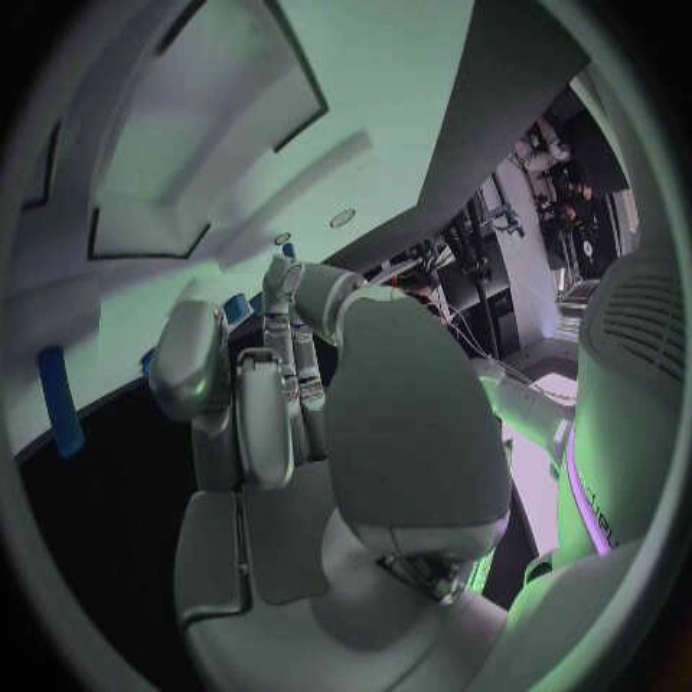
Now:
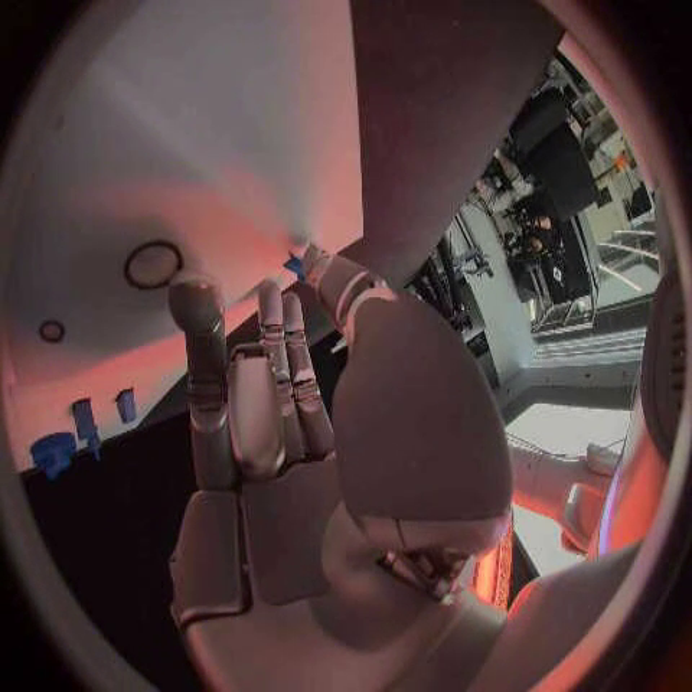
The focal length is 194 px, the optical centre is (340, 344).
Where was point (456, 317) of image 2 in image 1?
[478, 269]
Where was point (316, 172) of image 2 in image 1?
[405, 187]
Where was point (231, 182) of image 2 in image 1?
[378, 193]
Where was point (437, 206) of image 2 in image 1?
[462, 187]
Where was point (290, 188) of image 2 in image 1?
[394, 193]
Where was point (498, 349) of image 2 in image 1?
[521, 311]
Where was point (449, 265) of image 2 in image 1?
[476, 221]
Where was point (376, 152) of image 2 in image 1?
[430, 174]
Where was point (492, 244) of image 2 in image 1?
[525, 203]
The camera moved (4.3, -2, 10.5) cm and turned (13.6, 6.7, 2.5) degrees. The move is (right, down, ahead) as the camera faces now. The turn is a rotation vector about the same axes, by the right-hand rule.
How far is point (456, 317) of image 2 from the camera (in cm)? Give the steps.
Same point in image 1: (478, 269)
Lens distortion: too large to triangulate
Estimated depth ~ 46.8 cm
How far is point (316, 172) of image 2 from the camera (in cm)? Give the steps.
Same point in image 1: (405, 187)
Lens distortion: too large to triangulate
Estimated depth ~ 6.4 cm
